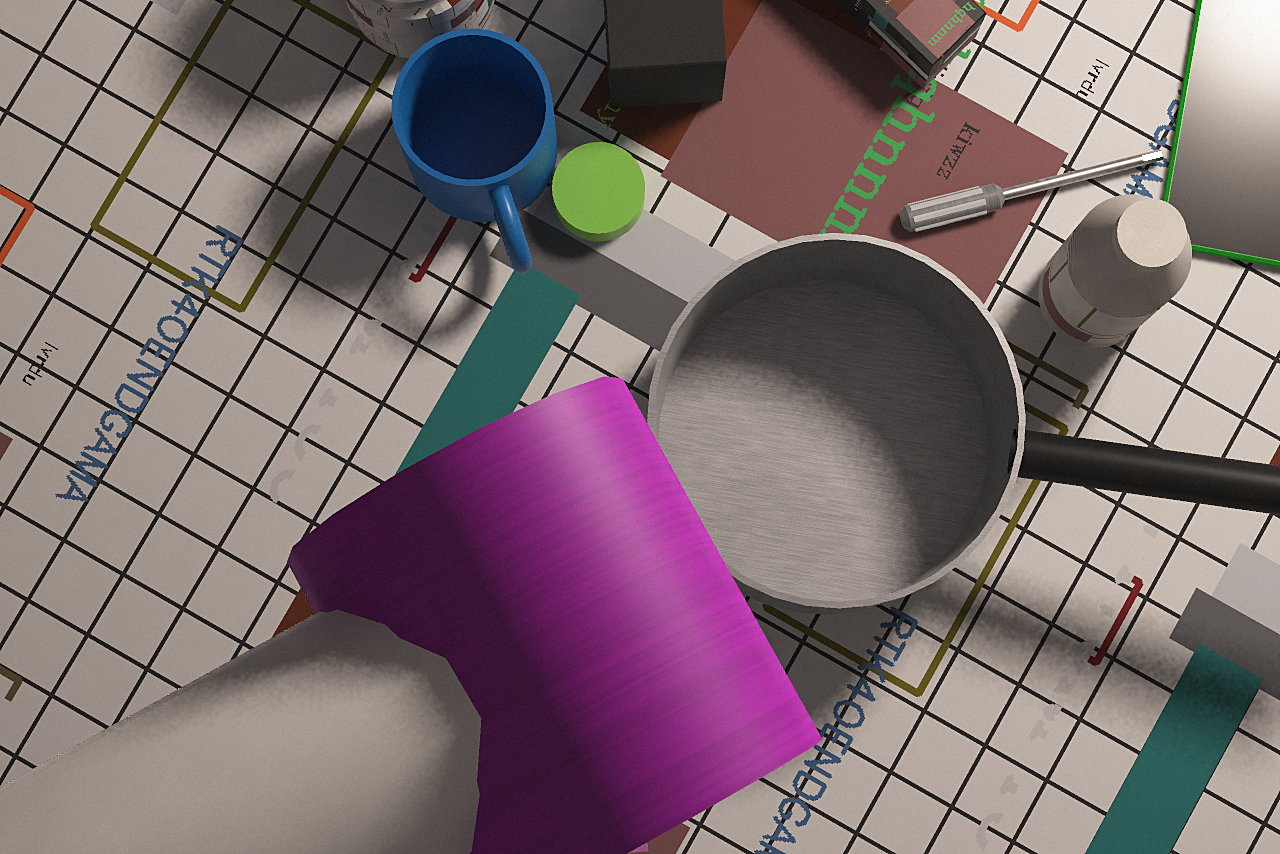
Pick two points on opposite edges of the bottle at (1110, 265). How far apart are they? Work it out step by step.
Real size ≈ 5.2 cm
Edges: (1076, 227), (1154, 313)
Size in pixels = sqrt((1154 - 1076)^2 + (313 - 227)^2) = 116 px
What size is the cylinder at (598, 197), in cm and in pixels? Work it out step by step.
Real size ≈ 4.8 cm
Edges: (598, 142), (598, 241)
Size in pixels = 241 - 142 = 99 px
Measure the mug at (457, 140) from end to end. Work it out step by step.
Real size ≈ 7.9 cm
Edges: (394, 125), (555, 164)
Size in pixels = sqrt((555 - 394)^2 + (164 - 125)^2) = 166 px
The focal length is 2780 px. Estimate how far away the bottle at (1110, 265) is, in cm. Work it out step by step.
Depth = focal length * real size / size in pixels = 2780 * 5.2 / 116 = 124.6 cm
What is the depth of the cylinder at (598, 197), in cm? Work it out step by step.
Depth = focal length * real size / size in pixels = 2780 * 4.8 / 99 = 134.8 cm
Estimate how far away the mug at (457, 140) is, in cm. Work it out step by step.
Depth = focal length * real size / size in pixels = 2780 * 7.9 / 166 = 132.3 cm
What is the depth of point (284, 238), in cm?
135.4
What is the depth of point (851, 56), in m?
1.366
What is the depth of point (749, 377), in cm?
134.2
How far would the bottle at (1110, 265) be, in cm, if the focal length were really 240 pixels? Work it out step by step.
Depth = focal length * real size / size in pixels = 240 * 5.2 / 116 = 10.8 cm
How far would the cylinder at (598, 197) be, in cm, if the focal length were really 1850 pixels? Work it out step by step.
Depth = focal length * real size / size in pixels = 1850 * 4.8 / 99 = 89.7 cm
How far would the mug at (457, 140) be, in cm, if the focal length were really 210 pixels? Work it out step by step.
Depth = focal length * real size / size in pixels = 210 * 7.9 / 166 = 10.0 cm
